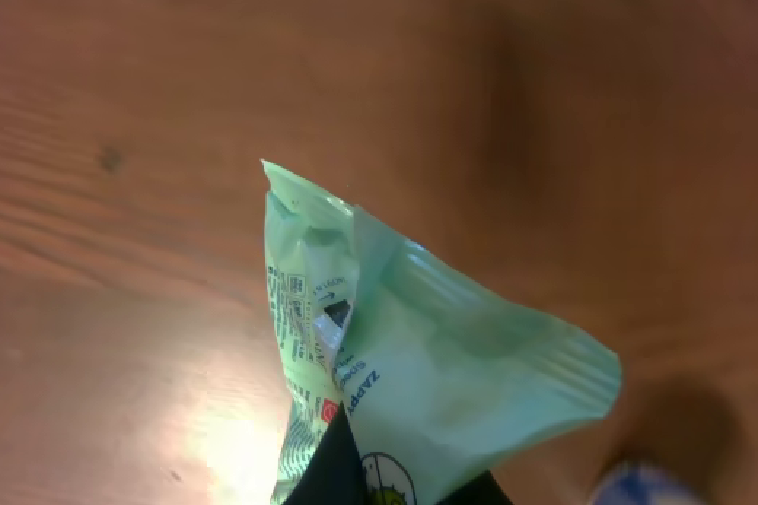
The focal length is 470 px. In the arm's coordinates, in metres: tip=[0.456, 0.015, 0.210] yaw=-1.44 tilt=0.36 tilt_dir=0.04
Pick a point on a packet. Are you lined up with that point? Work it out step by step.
Packet: pixel (429, 343)
Spot straight below the gripper: (388, 434)
Offset right in the image ≈ 0.007 m
Offset up in the image ≈ 0.021 m
Image right, in the arm's axes = (cos(yaw), sin(yaw)) = (cos(-1.44), sin(-1.44)) = (0.130, -0.991)
Image up, in the arm's axes = (-sin(yaw), cos(yaw)) = (0.991, 0.130)
Move = offset right × image right + offset up × image up = 0.007 × (0.130, -0.991) + 0.021 × (0.991, 0.130) = (0.022, -0.004) m
Goal = tip + move = (0.456, 0.015) + (0.022, -0.004) = (0.478, 0.011) m
Distance to move = √(0.022² + (-0.004)²) = 0.022 m
Lined up (within 0.02 m)? 0.022 ≥ 0.02, so no
